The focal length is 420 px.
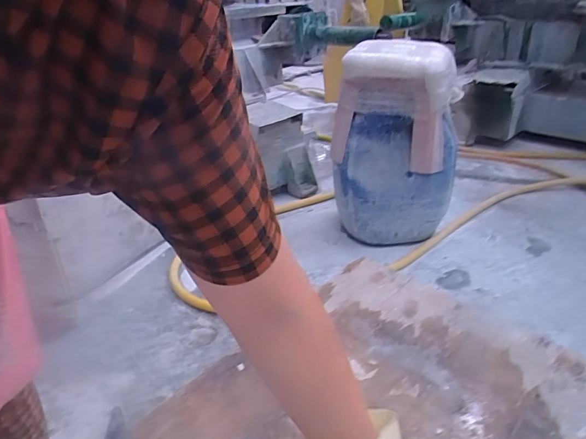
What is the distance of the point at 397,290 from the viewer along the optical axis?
0.938 metres

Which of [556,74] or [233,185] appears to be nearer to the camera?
[233,185]

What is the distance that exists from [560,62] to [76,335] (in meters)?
2.310

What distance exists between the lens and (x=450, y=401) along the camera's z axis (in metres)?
0.698

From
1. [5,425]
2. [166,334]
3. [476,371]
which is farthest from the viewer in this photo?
[166,334]

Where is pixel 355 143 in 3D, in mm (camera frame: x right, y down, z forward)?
(202, -245, 1356)

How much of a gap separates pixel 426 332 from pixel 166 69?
2.504ft

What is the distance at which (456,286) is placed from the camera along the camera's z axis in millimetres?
1335

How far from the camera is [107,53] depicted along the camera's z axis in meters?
0.178

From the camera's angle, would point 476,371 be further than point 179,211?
Yes

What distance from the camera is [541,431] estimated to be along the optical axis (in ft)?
2.092

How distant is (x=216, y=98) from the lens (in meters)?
0.220

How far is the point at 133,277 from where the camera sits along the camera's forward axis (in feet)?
4.855

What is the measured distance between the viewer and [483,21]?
7.491 ft

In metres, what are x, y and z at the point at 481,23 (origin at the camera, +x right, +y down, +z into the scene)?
(1.039, -1.084, 2.283)

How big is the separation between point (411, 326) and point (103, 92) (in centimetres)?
78.0

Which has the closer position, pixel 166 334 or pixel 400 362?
pixel 400 362

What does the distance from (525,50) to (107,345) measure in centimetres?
220.4

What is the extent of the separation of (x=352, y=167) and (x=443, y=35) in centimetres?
141.7

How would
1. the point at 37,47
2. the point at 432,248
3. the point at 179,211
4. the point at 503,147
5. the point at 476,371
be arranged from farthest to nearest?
the point at 503,147
the point at 432,248
the point at 476,371
the point at 179,211
the point at 37,47

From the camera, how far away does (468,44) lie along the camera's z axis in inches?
90.41

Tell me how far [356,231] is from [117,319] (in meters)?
0.856

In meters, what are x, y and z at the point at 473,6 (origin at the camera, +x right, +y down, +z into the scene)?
(1.029, -1.219, 2.366)
